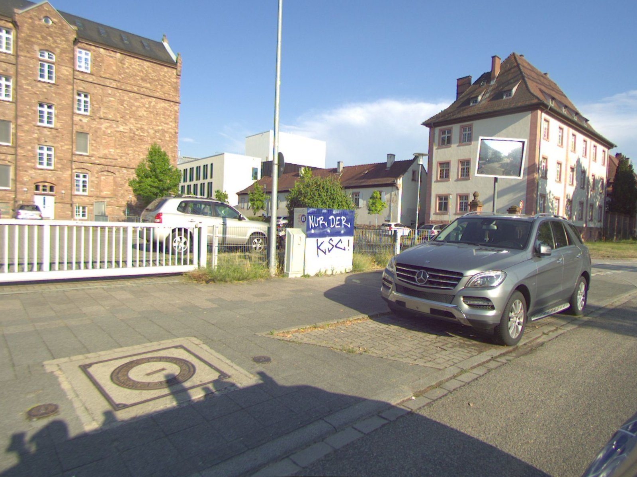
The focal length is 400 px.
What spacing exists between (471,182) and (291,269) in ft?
110

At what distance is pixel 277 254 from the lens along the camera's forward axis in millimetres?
10931

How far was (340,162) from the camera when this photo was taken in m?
55.8

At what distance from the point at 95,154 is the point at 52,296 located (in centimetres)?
3855

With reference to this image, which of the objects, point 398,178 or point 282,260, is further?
point 398,178

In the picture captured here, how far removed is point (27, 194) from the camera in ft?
115

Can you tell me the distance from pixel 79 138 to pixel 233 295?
39461 millimetres

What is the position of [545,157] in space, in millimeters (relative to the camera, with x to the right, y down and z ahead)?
(20252, -7002, 35437)

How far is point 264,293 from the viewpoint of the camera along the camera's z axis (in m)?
7.18

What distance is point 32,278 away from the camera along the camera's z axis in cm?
669

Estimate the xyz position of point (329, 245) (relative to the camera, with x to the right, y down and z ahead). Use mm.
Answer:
(276, 169, 10035)

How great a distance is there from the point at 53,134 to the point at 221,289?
3807 centimetres

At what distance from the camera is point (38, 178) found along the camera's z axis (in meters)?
35.6

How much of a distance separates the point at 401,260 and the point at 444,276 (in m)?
0.79

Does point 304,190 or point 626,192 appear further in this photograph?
point 626,192

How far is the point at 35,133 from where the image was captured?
1390 inches

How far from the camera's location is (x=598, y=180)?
45.8m

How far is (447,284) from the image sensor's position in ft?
16.8

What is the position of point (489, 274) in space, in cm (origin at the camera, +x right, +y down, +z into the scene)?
(218, 44, 509)

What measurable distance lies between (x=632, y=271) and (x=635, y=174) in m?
58.2

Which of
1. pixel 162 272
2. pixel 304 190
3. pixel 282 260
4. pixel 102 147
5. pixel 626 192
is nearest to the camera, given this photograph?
pixel 162 272

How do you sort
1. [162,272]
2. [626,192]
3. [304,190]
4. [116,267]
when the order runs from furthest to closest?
[626,192] → [304,190] → [116,267] → [162,272]
